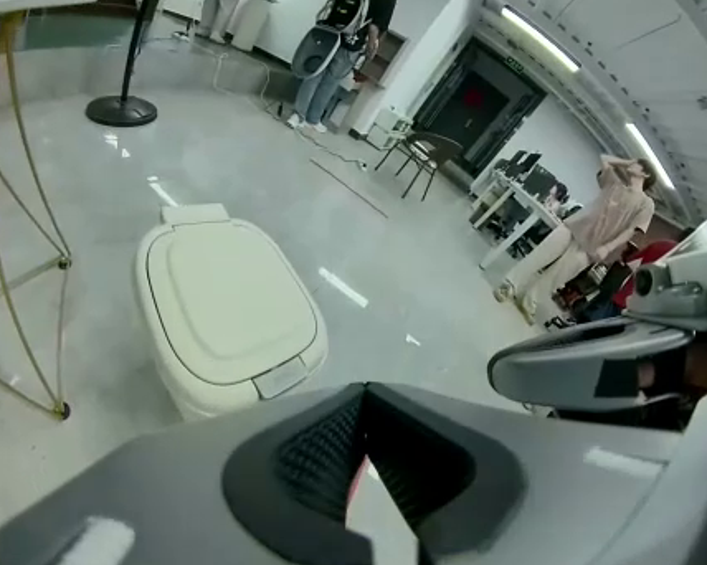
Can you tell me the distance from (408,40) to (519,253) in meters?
3.280

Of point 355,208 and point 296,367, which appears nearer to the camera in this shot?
point 296,367

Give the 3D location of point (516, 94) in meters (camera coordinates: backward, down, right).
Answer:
(-3.235, -3.348, 2.909)

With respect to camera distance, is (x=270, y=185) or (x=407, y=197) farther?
(x=407, y=197)

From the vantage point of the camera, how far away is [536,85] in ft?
9.820

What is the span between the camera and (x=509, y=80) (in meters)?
3.120

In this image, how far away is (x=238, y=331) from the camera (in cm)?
27.1

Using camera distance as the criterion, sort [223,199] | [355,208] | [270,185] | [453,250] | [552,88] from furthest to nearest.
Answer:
[552,88]
[453,250]
[355,208]
[270,185]
[223,199]

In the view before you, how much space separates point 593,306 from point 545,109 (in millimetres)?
3689

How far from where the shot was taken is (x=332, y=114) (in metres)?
2.368

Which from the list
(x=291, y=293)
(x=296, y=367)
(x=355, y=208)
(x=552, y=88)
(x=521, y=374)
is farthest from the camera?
(x=552, y=88)

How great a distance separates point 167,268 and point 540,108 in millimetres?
5459

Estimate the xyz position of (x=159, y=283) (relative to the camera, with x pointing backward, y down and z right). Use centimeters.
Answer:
(-24.9, 0.4, -22.4)

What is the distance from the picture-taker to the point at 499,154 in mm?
3880

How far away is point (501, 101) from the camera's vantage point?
3.393 m

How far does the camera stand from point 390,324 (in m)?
1.026

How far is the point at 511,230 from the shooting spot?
314.2 centimetres

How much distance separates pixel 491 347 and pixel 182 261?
1.529 meters

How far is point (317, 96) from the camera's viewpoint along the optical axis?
1.861 metres

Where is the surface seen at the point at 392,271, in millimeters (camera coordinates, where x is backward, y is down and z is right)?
(-1285, -55, 202)

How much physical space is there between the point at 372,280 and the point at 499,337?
0.995 m

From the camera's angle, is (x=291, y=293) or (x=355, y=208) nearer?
(x=291, y=293)

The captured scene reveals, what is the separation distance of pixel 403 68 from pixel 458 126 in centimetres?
230.4
